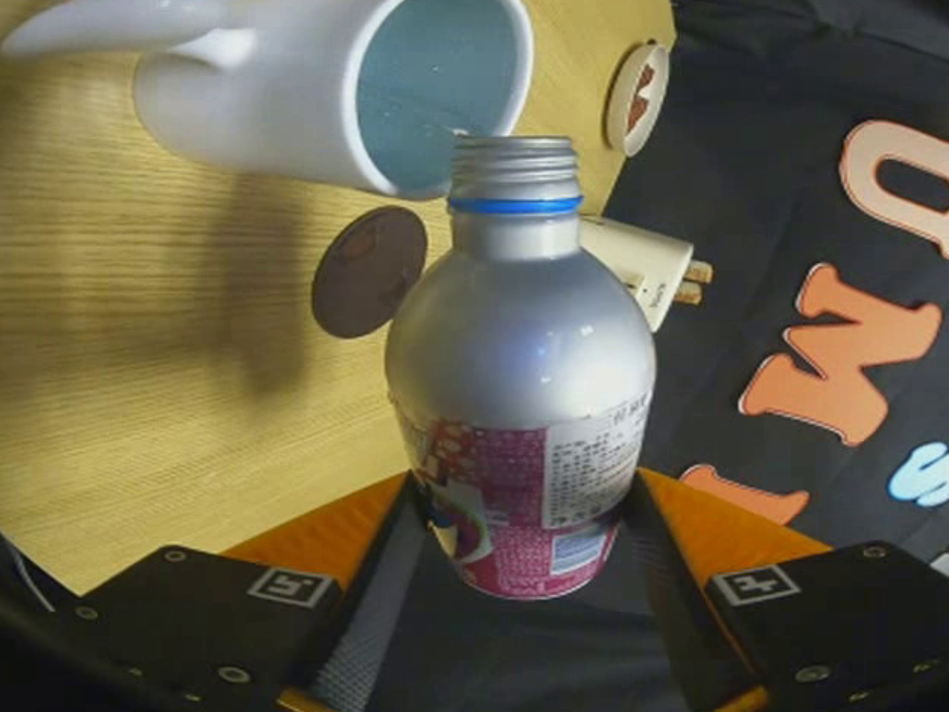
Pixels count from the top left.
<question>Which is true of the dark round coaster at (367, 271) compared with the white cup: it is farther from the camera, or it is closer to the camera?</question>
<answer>farther</answer>
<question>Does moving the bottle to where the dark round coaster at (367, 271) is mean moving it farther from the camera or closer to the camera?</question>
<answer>farther</answer>
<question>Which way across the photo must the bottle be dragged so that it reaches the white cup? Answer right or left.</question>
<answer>left</answer>
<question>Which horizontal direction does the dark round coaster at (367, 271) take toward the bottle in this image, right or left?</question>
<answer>right</answer>
